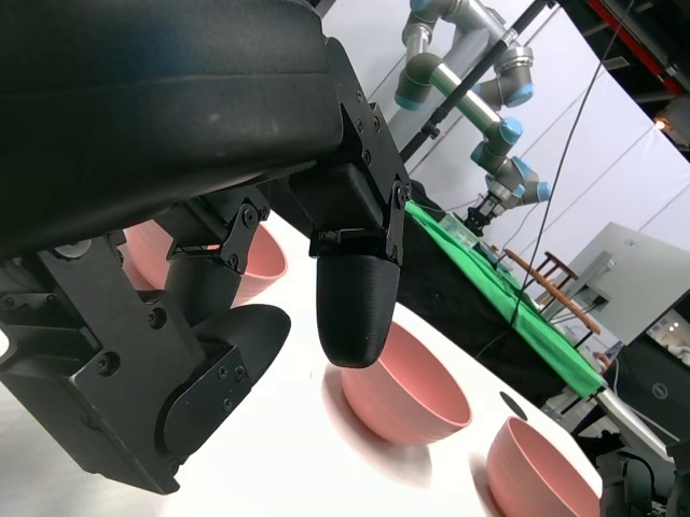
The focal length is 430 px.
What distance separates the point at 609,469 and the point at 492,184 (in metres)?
1.248

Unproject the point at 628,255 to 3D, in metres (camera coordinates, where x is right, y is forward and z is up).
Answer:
(1.037, 1.586, 0.010)

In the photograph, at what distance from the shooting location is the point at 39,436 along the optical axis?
16.2 centimetres

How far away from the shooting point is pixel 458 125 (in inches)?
78.51

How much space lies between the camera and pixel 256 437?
0.240 metres

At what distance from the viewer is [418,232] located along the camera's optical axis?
971 mm

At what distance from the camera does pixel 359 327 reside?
0.411ft

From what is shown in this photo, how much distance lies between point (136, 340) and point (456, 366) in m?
0.617

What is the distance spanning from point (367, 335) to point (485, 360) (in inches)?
40.53

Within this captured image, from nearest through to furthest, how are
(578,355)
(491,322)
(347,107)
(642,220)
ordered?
1. (347,107)
2. (491,322)
3. (578,355)
4. (642,220)

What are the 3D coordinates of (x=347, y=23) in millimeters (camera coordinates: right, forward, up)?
(-14, 1957, 1087)

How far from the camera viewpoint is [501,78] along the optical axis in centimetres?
173.3

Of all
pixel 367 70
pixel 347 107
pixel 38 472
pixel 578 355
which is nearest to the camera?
pixel 347 107

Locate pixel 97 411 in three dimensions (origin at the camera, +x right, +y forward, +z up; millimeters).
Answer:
(-45, 75, -27)

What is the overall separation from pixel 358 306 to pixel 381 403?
0.194 meters

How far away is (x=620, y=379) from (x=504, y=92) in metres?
1.179

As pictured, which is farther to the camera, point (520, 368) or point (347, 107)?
point (520, 368)

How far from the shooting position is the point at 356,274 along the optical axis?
12.8 centimetres

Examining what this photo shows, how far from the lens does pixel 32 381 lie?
7.6 centimetres

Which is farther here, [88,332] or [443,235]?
[443,235]

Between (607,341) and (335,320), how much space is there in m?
1.789

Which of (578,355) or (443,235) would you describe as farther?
(578,355)

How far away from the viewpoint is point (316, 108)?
86 millimetres
